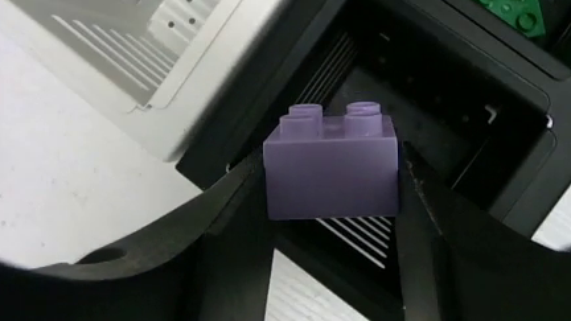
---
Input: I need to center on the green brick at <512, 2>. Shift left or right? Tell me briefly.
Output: Confirmed: right.
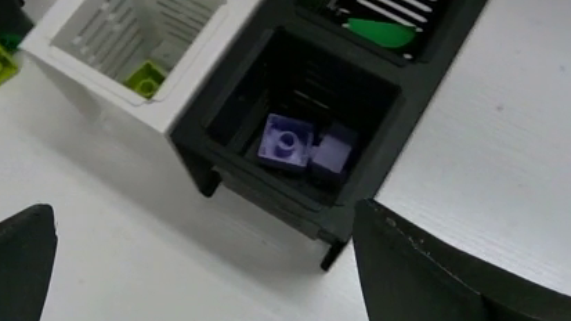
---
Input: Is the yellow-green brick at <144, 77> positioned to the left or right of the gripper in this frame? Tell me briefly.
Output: Left!
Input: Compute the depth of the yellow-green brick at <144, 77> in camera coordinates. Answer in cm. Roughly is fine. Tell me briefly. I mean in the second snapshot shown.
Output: Around 41 cm.
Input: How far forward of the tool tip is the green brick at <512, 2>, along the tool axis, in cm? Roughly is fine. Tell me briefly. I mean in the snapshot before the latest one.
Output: Approximately 11 cm.
